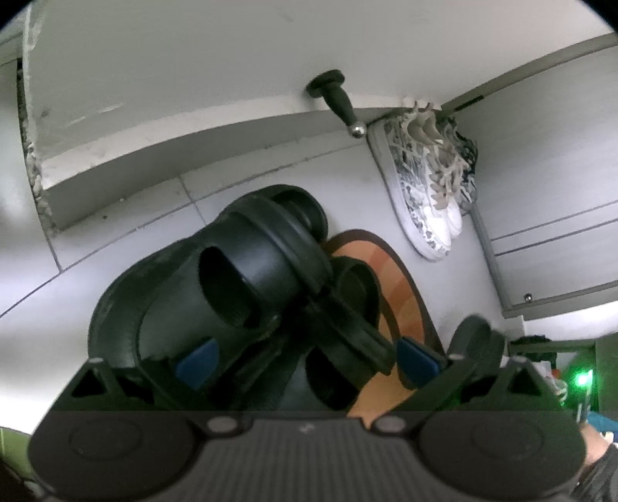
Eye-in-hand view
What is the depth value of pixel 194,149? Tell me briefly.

Roughly 8.6 in from the viewpoint.

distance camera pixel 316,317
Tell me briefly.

Its depth is about 8.4 in.

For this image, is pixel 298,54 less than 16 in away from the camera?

Yes.

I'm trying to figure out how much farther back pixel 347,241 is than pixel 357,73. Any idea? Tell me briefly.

It's 4.6 in farther away.

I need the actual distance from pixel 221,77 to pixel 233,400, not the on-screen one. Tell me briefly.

The distance is about 9.0 in.

